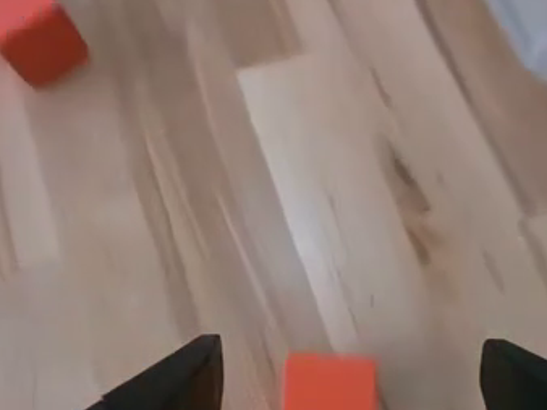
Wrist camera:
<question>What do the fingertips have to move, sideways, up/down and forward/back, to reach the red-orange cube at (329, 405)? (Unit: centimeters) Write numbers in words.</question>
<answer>one centimetre to the left, four centimetres down, five centimetres forward</answer>
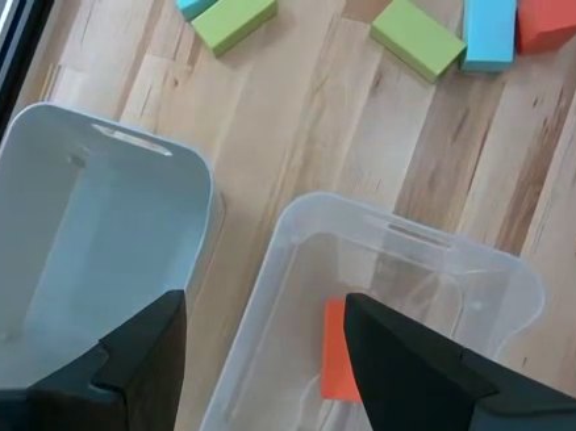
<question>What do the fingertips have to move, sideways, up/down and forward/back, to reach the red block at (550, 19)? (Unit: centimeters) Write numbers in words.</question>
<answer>nineteen centimetres to the right, ten centimetres up, twenty-one centimetres forward</answer>
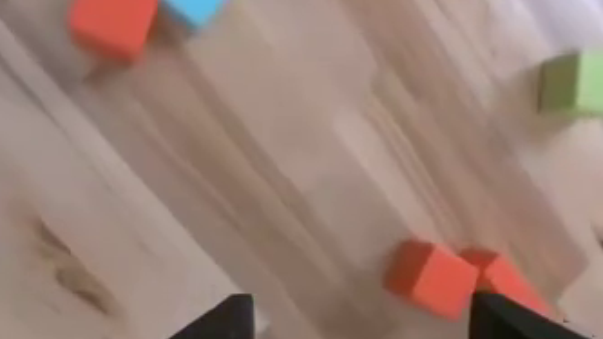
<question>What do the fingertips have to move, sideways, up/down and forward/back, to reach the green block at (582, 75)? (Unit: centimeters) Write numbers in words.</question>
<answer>thirteen centimetres to the right, two centimetres up, twenty-two centimetres forward</answer>
